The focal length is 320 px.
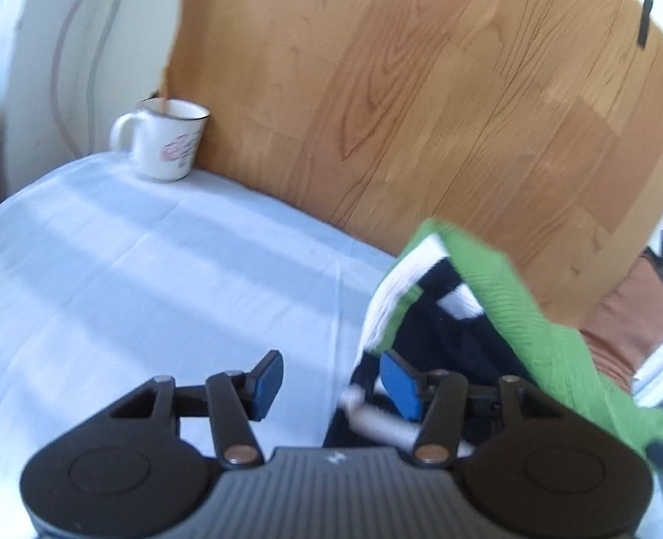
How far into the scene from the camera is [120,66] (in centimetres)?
32.6

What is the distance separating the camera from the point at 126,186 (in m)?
0.299

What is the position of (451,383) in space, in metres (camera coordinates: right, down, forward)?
(0.035, 0.033, 0.086)

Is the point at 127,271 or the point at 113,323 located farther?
the point at 127,271

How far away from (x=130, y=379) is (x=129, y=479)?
139 mm

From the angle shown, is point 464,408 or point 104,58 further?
point 104,58

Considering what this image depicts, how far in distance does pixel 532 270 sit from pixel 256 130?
0.430 m

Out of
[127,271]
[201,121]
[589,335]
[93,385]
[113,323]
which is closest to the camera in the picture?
[93,385]

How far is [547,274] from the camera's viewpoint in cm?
41.7

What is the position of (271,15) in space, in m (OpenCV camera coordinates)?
(-0.067, -0.286, 0.276)

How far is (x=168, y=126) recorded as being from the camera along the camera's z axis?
30.3 cm

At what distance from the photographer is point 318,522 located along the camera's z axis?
41 millimetres

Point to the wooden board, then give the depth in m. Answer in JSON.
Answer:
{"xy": [414, 115], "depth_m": 0.329}

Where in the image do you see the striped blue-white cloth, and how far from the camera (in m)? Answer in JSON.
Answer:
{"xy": [155, 262], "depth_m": 0.240}

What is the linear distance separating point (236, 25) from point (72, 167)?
0.252 m

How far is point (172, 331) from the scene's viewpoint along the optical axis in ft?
0.653

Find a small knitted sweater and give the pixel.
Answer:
[493,297]

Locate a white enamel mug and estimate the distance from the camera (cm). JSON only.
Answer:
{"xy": [165, 140], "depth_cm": 31.2}

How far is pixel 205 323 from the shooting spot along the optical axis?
0.218m

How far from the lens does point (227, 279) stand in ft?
0.868

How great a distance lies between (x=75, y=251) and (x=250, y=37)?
291 mm
